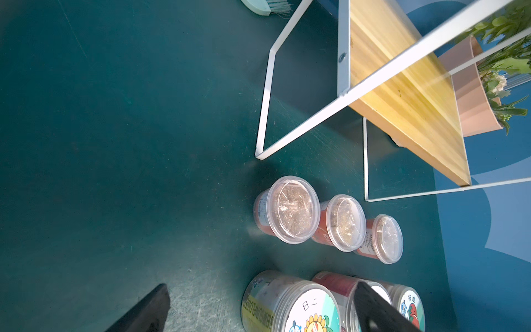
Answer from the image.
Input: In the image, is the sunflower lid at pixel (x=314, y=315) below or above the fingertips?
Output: below
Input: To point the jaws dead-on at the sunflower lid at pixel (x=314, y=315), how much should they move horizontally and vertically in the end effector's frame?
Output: 0.051 m to the right, then 0.106 m down
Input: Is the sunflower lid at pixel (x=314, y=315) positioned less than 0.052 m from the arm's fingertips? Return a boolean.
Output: false
